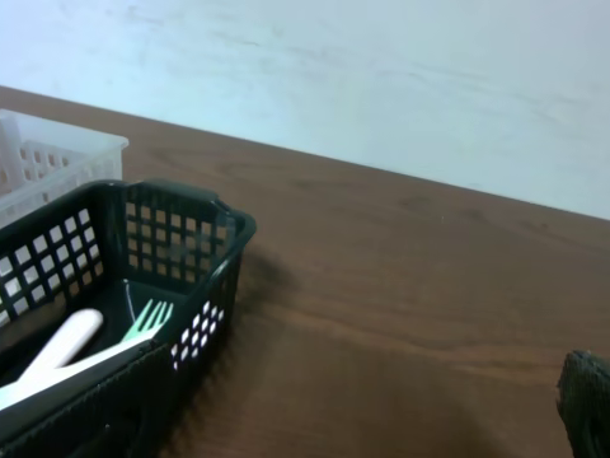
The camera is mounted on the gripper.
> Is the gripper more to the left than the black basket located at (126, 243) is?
Nope.
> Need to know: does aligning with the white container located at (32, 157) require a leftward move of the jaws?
Yep.
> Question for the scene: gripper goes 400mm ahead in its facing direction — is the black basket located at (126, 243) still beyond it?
Nope.
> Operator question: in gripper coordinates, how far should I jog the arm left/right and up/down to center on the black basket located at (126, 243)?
Left by 182mm, down by 70mm.
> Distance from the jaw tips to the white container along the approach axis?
273mm.
